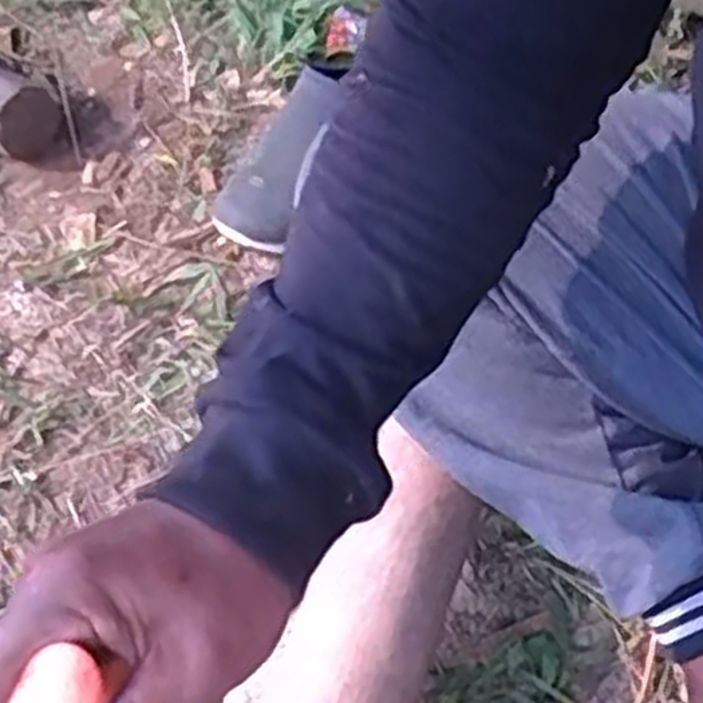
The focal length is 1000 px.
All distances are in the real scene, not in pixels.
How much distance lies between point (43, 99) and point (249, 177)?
0.235 metres

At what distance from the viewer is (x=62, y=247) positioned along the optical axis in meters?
0.862

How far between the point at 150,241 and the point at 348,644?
0.448 m

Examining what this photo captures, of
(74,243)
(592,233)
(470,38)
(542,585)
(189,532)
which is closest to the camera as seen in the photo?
(189,532)

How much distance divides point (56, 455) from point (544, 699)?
38.3 cm

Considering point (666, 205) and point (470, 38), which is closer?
point (470, 38)

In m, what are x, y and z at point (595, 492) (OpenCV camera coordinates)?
(0.137, 0.079, 0.549)

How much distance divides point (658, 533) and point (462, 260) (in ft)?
0.808

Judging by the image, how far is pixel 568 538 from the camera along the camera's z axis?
572 mm

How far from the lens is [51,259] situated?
0.857 m

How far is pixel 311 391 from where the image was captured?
35.0 centimetres

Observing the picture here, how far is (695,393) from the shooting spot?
20.51 inches

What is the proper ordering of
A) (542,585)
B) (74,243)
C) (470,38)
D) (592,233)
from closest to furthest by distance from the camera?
(470,38)
(592,233)
(542,585)
(74,243)

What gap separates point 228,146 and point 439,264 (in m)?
0.577

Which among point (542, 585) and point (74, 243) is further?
point (74, 243)

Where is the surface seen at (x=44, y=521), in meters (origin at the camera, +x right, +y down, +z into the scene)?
(-0.213, 0.120, 0.719)

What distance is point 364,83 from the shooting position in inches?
15.13

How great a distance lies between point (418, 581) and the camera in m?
0.548

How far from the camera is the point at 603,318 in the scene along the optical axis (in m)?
0.516

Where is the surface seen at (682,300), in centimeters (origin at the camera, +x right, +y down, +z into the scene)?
(17.5, -2.7, 51.4)

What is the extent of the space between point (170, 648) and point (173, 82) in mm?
761

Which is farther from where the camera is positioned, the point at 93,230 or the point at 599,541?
the point at 93,230

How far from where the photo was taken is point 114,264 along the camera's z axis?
846 mm
